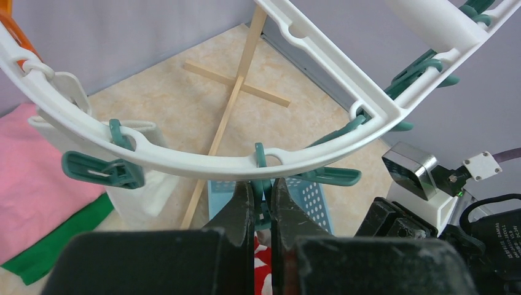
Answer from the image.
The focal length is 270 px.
Q1. Point to a teal clip, then give the depth in centimeters. Format: JSON
A1. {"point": [264, 206], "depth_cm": 12}

